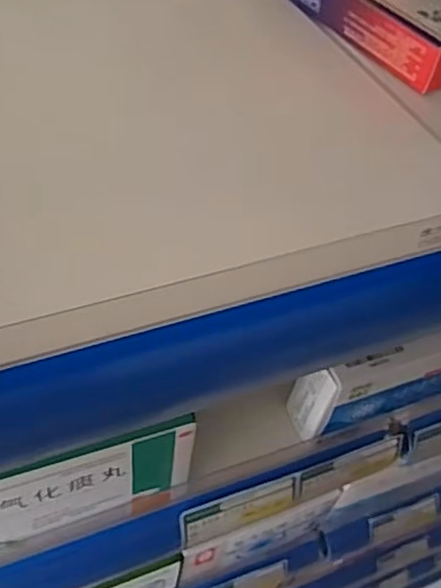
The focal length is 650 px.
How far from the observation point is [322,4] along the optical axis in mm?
362

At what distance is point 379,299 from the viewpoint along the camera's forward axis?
0.254 m

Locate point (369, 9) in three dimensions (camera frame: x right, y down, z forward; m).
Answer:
(0.077, -0.149, 0.336)

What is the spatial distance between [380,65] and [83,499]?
26.8 cm

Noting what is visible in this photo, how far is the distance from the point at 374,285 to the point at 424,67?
13.4 centimetres

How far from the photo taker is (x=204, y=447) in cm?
38.1

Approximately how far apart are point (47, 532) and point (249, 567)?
0.251 m

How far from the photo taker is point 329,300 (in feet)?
0.802

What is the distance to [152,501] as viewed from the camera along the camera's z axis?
1.152 feet

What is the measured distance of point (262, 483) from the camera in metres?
0.372

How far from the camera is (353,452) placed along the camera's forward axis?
15.67 inches

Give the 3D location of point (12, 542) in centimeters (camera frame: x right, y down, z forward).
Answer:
(-10.3, 12.1, 31.9)

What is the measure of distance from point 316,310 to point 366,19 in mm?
183

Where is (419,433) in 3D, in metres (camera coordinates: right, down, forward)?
(0.122, 0.086, 0.415)

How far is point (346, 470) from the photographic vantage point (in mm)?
402

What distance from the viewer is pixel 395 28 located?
1.074ft
